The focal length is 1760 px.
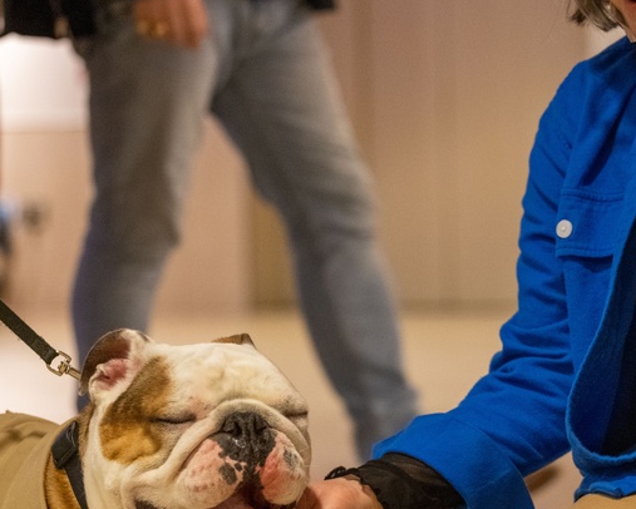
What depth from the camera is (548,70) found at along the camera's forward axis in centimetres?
916

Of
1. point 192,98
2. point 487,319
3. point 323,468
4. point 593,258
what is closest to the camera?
point 593,258

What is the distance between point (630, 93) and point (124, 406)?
75cm

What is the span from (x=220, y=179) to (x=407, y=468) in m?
7.67

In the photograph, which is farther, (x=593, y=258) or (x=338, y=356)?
(x=338, y=356)

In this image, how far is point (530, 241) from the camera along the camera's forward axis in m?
2.18

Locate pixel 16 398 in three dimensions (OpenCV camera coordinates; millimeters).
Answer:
(-1058, 505, 6166)

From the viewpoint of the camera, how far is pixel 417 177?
9.43 m

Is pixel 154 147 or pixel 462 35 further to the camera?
pixel 462 35

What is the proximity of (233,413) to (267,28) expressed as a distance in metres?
2.17

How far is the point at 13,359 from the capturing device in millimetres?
7712

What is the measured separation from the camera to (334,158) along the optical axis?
3.79m

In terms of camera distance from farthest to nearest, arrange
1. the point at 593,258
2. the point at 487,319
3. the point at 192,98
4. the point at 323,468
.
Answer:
the point at 487,319 → the point at 323,468 → the point at 192,98 → the point at 593,258

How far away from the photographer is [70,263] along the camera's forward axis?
10.1 m

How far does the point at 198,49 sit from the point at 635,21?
170cm

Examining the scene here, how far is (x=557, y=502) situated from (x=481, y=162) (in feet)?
17.3

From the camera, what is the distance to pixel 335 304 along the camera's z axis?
12.4 feet

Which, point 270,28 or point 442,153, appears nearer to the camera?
point 270,28

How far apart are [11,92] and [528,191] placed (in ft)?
26.8

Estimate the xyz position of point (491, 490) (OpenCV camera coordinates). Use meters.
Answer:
(0.20, 0.27, 2.00)

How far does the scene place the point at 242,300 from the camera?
9.72 m

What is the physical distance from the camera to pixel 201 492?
1.65 meters

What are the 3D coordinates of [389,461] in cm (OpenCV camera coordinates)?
(8, 23, 198)
